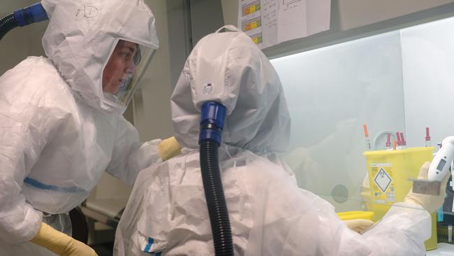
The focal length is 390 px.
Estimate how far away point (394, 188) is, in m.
1.23
